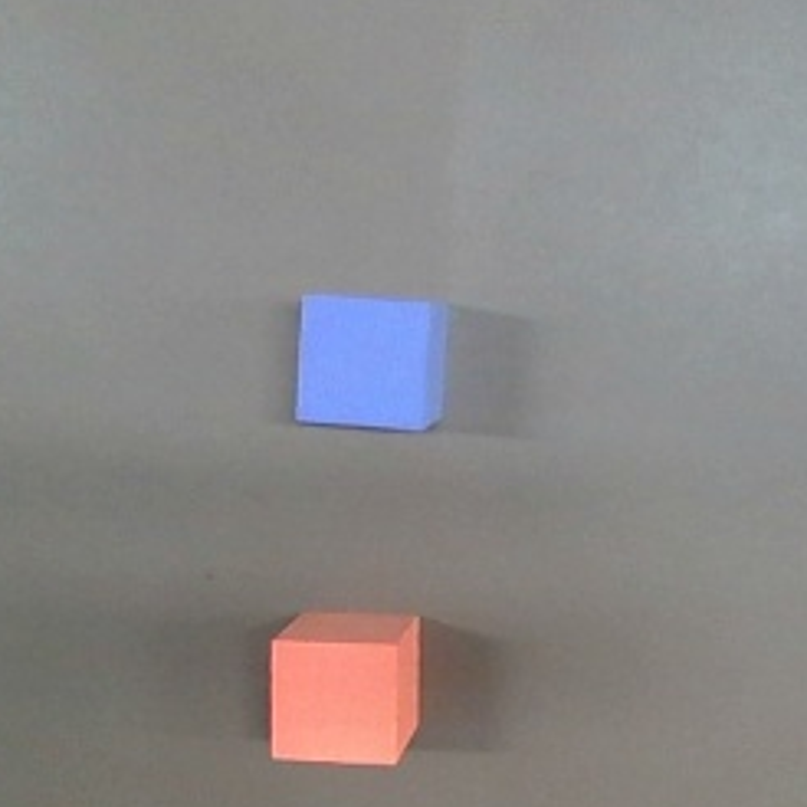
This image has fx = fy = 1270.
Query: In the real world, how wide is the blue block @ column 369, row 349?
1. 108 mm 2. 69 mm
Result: 2.
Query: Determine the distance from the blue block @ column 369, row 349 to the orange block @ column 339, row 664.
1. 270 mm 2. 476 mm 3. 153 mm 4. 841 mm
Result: 3.
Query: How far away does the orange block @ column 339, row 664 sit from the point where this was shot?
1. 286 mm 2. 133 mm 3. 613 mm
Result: 3.
